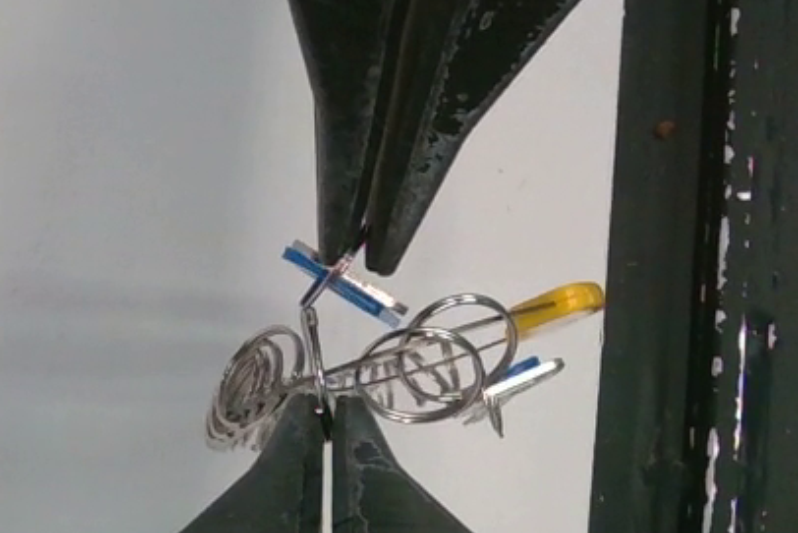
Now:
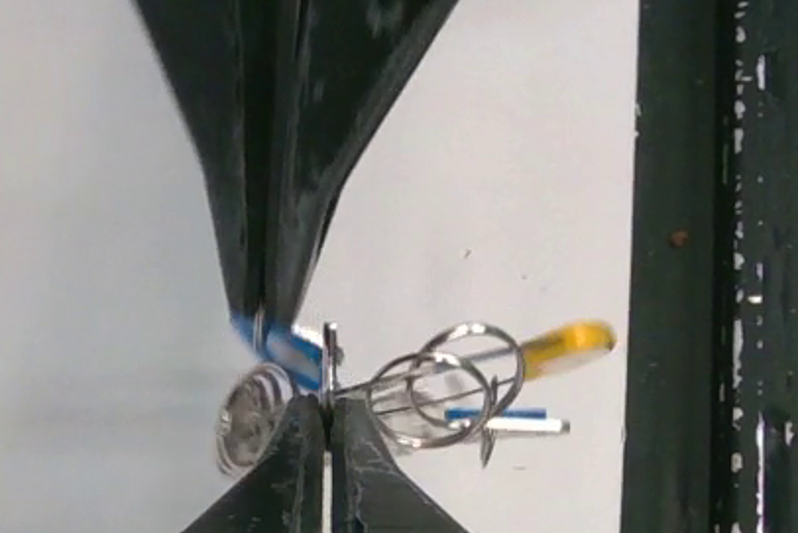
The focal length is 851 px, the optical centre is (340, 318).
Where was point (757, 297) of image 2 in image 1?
[746, 194]
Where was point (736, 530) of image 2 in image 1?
[713, 434]
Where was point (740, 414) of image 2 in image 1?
[722, 316]
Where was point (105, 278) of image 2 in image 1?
[45, 171]
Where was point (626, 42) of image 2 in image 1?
out of view
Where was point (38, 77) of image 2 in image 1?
out of view
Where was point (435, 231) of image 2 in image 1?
hidden
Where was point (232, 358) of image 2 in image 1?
[188, 259]
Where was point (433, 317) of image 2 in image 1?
hidden
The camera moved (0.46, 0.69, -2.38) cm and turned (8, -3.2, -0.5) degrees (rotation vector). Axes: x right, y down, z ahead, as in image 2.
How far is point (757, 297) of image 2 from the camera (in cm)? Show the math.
In image 1: (746, 194)
Lens distortion: small
With the camera's turn undone = (746, 194) rotated by (-8, 3.2, 0.5) degrees = (802, 316)
Disparity in x = 802 - 757 = 45 px
Pixels from centre = 802 - 340 = 462 px
Depth = (focal length * move right - pixels from centre * move ahead) / disparity = (851 * 0.46 - 462 * (-2.38)) / 45 = (391.46 - (-1099.56)) / 45 = 1491.02 / 45 = 33.1 cm
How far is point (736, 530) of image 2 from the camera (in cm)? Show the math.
In image 1: (713, 434)
Lens distortion: small
With the camera's turn undone = (713, 434) rotated by (-8, 3.2, 0.5) degrees = (782, 567)
Disparity in x = 782 - 736 = 46 px
Pixels from centre = 782 - 340 = 442 px
Depth = (focal length * move right - pixels from centre * move ahead) / disparity = (851 * 0.46 - 442 * (-2.38)) / 46 = (391.46 - (-1051.96)) / 46 = 1443.42 / 46 = 31.4 cm
